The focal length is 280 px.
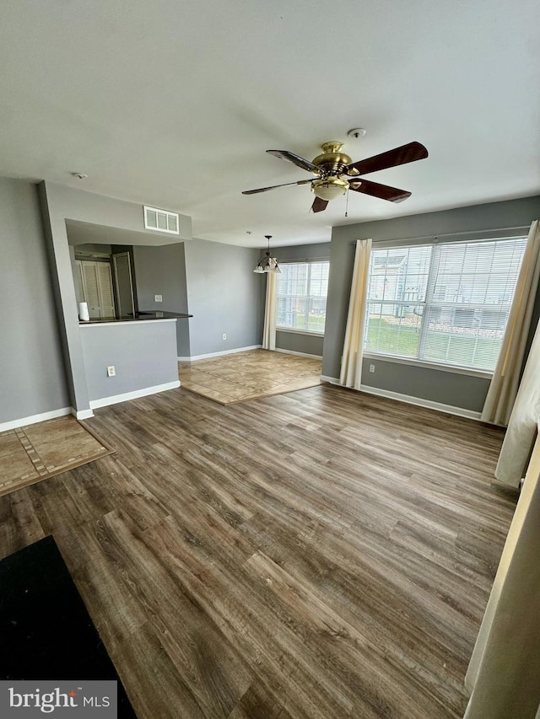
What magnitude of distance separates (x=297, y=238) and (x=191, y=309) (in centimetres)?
256

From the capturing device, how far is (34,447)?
2.64 m

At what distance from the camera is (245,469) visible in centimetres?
237

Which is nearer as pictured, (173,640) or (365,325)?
(173,640)

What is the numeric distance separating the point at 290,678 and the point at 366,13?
253 centimetres

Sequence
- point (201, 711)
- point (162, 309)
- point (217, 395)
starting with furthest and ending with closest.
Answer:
point (162, 309) → point (217, 395) → point (201, 711)

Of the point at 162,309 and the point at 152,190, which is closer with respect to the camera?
the point at 152,190

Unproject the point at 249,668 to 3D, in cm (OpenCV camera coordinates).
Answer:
(-8, 123, 111)

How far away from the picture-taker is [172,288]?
559 cm

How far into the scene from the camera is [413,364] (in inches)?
151

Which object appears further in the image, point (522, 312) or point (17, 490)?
point (522, 312)

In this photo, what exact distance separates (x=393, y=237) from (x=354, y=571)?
3845 mm

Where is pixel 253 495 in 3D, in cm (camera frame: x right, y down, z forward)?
(-12, 102, 207)

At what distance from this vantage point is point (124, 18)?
1.05 metres

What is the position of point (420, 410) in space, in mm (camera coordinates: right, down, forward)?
(1997, 682, 3676)

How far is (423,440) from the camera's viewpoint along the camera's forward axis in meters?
2.93

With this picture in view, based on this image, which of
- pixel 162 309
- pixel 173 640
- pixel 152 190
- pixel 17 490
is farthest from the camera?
pixel 162 309

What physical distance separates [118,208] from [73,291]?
107cm

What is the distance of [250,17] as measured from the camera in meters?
1.04

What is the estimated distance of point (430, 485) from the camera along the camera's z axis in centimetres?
225

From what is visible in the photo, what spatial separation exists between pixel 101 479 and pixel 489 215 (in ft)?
15.3

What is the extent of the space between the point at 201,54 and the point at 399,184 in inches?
81.0

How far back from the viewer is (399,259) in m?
3.84
